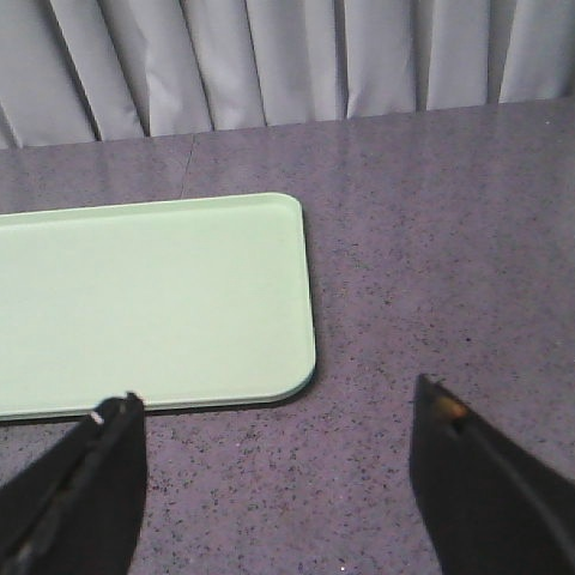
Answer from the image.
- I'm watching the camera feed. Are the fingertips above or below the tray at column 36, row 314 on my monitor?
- below
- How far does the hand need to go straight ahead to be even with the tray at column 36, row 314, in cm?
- 33.6 centimetres
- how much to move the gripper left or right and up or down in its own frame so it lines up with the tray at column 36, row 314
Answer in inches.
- 7.4 inches left; 5.0 inches down
